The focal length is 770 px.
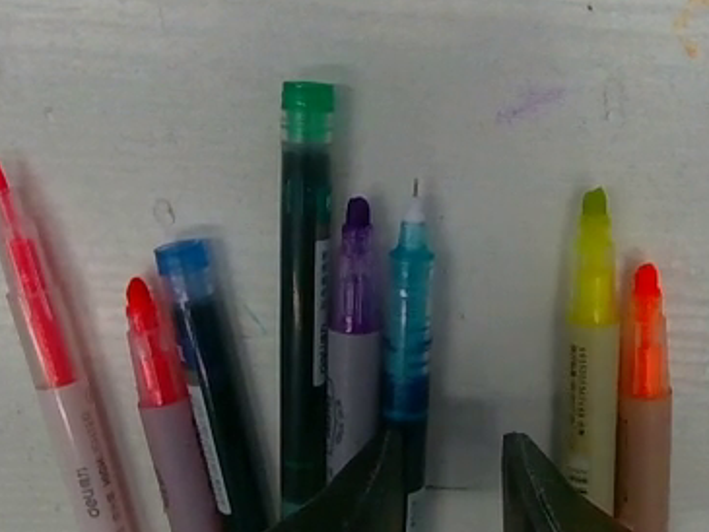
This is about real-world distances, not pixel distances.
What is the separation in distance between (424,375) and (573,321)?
0.03 metres

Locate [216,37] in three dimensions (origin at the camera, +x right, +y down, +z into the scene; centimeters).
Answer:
(-2.5, -4.2, 14.7)

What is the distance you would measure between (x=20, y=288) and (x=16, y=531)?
0.06 metres

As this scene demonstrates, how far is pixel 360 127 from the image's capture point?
147 mm

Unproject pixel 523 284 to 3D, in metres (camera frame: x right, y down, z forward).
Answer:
(0.034, 0.004, 0.150)

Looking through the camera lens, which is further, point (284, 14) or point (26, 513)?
point (26, 513)

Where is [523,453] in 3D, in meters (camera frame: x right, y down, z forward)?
(0.029, 0.032, 0.126)

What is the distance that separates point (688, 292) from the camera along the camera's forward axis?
14.5cm

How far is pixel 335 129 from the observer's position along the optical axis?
5.82 inches

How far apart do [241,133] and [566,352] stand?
0.08 m

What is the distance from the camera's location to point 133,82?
15.2 cm

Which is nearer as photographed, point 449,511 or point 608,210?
point 608,210

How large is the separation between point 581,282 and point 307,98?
0.06 m

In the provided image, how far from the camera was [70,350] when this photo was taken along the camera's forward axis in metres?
0.16

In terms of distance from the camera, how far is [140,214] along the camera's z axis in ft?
0.52

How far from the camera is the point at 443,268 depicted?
5.94 inches

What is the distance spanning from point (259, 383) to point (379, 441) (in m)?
0.04

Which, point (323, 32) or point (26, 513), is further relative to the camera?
point (26, 513)

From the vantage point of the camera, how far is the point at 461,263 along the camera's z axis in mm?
150

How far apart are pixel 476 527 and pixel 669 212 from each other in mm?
79

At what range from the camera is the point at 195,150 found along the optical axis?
6.03 inches
